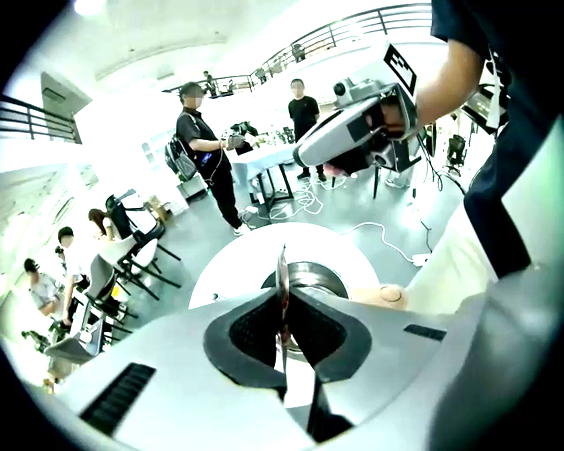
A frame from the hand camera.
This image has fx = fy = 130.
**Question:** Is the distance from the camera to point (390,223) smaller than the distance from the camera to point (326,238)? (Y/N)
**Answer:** N.

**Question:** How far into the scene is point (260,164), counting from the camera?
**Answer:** Approximately 142 centimeters.

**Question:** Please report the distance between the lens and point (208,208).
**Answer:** Approximately 261 centimeters.

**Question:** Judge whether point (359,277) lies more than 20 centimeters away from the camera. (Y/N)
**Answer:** Y.

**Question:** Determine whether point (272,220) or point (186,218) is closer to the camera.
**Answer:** Point (272,220).

